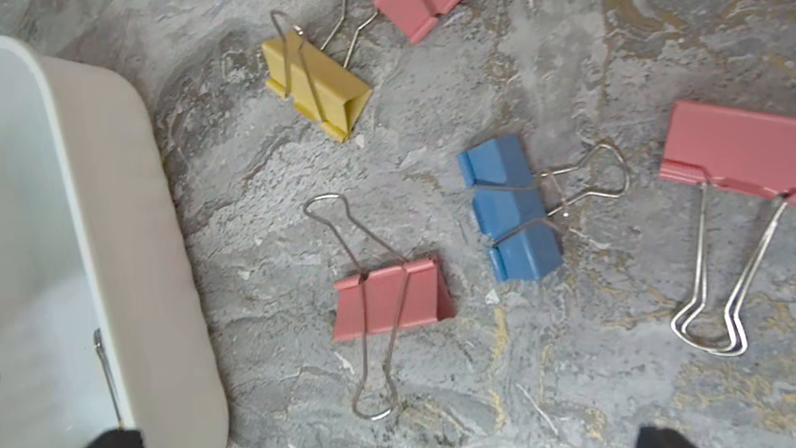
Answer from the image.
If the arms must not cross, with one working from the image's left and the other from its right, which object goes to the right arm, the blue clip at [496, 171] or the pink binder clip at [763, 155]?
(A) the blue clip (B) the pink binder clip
(B) the pink binder clip
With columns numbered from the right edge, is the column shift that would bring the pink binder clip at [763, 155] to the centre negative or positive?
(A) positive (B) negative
(A) positive
